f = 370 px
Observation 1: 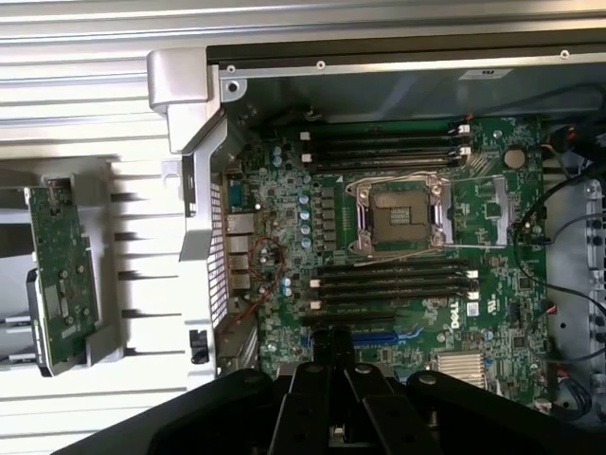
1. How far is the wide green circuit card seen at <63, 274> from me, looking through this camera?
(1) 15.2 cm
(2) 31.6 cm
2
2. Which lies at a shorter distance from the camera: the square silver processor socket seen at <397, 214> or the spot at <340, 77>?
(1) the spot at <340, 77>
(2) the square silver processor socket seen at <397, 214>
1
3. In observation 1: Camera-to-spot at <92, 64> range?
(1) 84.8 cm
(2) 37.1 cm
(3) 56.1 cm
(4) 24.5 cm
2
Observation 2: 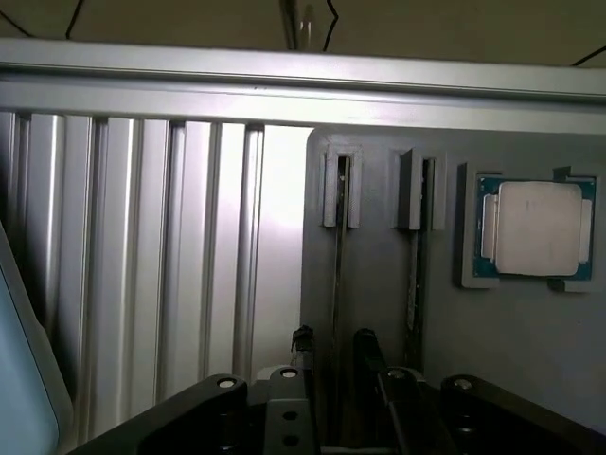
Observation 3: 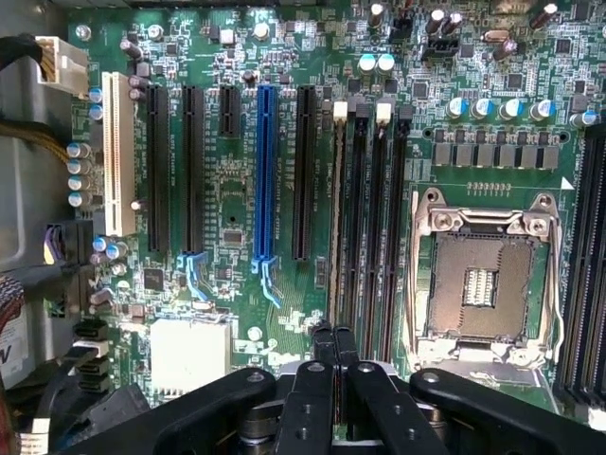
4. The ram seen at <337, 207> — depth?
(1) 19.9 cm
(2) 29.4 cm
1
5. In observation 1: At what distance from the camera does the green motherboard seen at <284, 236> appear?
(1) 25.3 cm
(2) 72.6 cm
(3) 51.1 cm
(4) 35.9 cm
4
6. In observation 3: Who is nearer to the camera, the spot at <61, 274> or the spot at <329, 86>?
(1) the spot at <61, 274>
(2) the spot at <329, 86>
1
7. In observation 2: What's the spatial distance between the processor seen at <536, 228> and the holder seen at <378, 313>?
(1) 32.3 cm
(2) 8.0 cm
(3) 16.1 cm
2
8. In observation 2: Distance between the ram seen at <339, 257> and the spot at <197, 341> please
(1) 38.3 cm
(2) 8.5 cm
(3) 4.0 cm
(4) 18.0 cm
2
